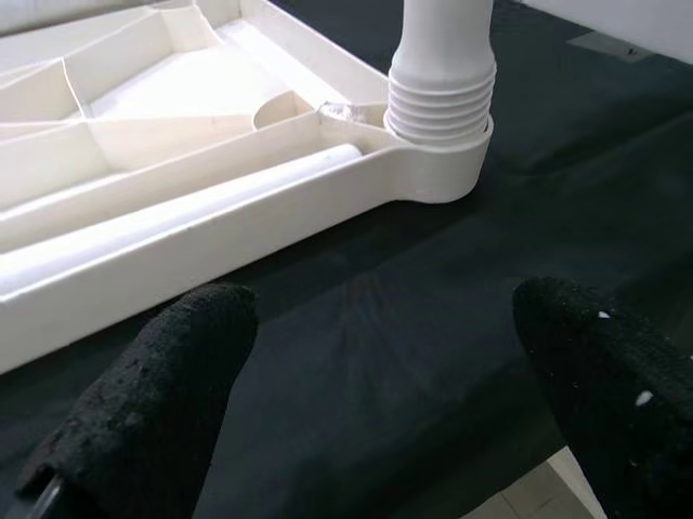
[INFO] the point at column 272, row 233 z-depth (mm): 209
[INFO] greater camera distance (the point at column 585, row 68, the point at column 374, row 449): point at column 585, row 68
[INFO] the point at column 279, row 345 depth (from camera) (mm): 190
